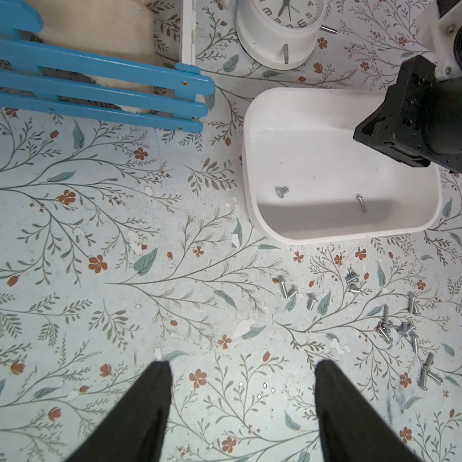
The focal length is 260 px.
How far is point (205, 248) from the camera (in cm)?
31.4
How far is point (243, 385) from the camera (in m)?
0.305
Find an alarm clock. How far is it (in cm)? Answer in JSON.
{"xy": [276, 30], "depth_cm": 31.1}
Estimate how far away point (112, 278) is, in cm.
28.8
